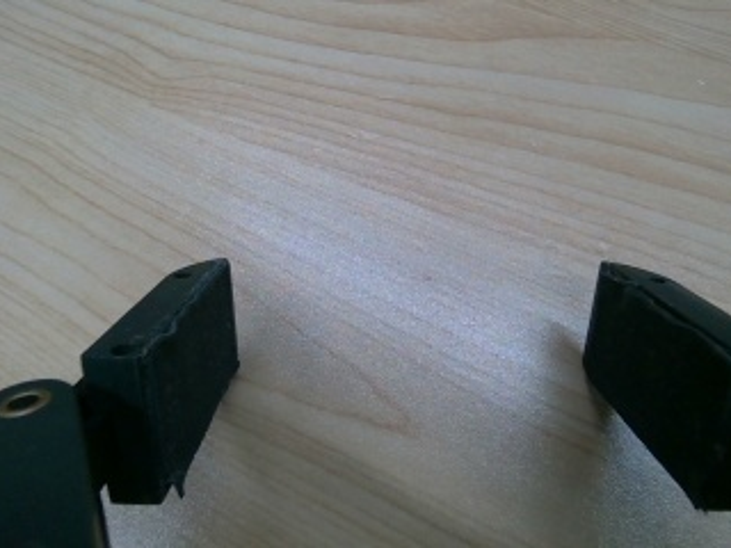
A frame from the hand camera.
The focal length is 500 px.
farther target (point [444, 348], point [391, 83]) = point [391, 83]
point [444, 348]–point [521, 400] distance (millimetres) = 19
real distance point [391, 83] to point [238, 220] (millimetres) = 61
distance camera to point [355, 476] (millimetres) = 95
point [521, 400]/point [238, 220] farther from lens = point [238, 220]
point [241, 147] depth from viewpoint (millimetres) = 134
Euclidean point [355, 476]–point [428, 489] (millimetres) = 14
